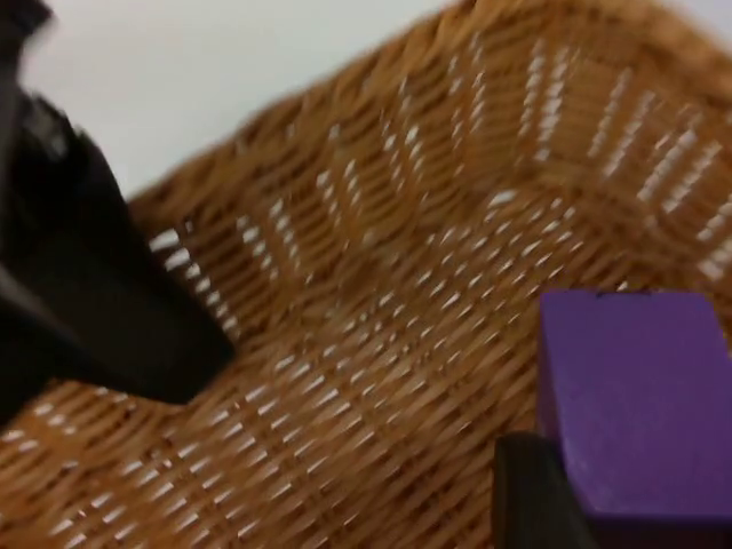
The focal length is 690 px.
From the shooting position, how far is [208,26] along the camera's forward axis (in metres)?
0.49

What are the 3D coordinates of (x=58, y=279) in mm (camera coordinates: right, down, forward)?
(-66, -3, 151)

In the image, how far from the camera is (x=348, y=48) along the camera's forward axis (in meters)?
0.49

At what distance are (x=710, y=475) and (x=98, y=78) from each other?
45.0 centimetres

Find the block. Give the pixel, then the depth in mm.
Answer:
(634,400), 112 mm

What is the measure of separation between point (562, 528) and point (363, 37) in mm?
469

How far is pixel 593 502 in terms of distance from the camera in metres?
0.10

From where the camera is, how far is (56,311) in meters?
0.15

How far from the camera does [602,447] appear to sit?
0.11m

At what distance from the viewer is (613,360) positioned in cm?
11.8

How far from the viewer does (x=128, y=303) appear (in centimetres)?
17.3

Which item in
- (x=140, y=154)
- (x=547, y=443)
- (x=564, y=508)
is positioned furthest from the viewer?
(x=140, y=154)

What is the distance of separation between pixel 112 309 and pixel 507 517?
0.371ft

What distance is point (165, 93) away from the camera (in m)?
0.46

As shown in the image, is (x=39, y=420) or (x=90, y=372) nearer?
(x=90, y=372)

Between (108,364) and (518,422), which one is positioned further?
(518,422)

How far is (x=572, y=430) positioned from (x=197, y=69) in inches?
16.75

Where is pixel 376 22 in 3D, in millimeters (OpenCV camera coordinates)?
(9, -198, 509)
